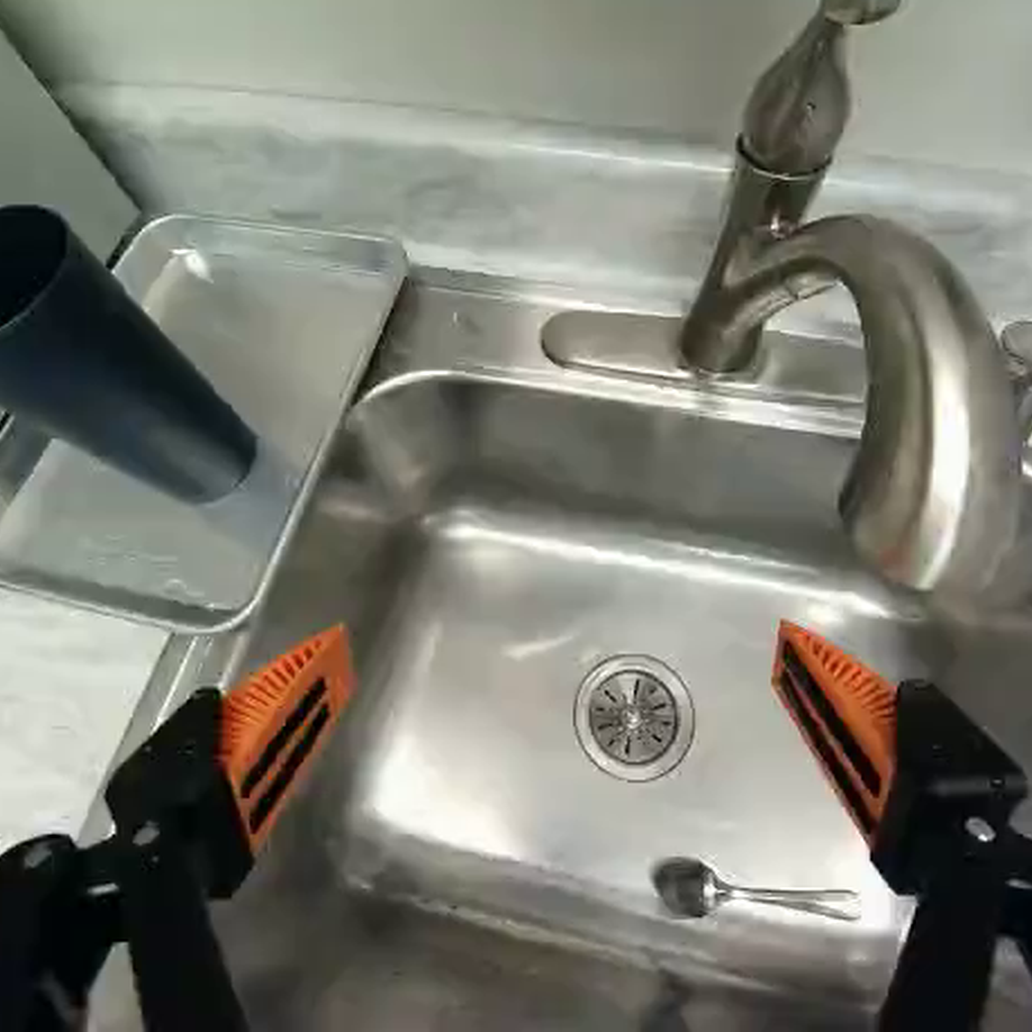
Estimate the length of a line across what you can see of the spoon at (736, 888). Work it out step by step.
Real size: about 16.8 cm
Endpoints: (652, 887), (852, 890)
Size in pixels = sqrt((852 - 652)^2 + (890 - 887)^2) = 200 px
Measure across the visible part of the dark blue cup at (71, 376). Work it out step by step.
Real size: about 8.0 cm
Endpoints: (44, 426), (121, 287)
Size in pixels = sqrt((121 - 44)^2 + (426 - 287)^2) = 159 px
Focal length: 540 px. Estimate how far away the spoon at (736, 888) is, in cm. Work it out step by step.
Depth = focal length * real size / size in pixels = 540 * 16.8 / 200 = 45.4 cm
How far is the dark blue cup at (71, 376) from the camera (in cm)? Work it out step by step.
Depth = focal length * real size / size in pixels = 540 * 8.0 / 159 = 27.2 cm
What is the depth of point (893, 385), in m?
0.167
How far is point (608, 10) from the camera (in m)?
0.313
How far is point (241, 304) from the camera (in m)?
0.444
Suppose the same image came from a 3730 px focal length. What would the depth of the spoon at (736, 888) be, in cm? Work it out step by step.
Depth = focal length * real size / size in pixels = 3730 * 16.8 / 200 = 313.3 cm
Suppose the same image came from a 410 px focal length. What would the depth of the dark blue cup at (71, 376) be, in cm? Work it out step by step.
Depth = focal length * real size / size in pixels = 410 * 8.0 / 159 = 20.6 cm
